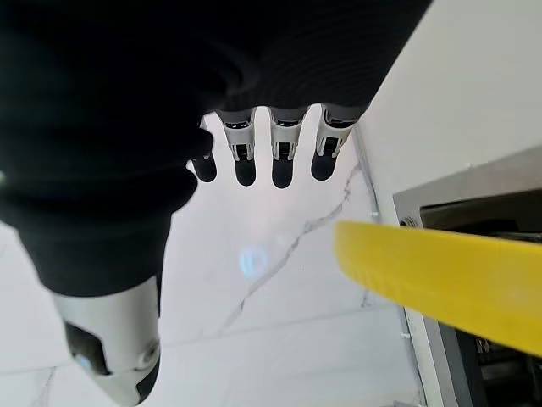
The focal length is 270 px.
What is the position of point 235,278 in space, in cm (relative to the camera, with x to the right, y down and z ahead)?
(-4.5, 12.2, 53.7)

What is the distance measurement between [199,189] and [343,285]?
1.104ft

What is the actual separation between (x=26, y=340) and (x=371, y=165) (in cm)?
73.5

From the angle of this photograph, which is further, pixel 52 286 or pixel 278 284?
pixel 278 284

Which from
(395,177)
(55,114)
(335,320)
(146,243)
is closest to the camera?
(55,114)

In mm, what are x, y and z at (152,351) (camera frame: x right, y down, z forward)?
(-32, 40, 81)

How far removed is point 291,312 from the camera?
520 millimetres

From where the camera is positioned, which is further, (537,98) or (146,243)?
(537,98)

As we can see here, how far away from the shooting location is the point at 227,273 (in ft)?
1.768

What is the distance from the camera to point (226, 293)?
540 millimetres

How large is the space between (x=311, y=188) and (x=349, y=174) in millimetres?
73

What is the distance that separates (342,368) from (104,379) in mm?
508

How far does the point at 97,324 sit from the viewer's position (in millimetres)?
67

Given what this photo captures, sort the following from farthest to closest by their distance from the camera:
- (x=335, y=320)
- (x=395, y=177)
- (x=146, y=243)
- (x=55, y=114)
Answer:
(x=335, y=320)
(x=395, y=177)
(x=146, y=243)
(x=55, y=114)

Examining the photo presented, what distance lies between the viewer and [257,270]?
53.0 cm

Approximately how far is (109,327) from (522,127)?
23.9 cm

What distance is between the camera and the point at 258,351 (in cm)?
51.4

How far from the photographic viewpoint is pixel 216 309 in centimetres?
53.8

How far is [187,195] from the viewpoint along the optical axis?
2.72 inches

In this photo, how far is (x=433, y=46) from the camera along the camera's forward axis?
244 millimetres

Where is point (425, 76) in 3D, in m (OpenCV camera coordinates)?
(0.167, -0.141, 0.268)

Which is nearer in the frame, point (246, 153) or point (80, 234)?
point (80, 234)

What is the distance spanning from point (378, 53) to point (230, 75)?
0.041m
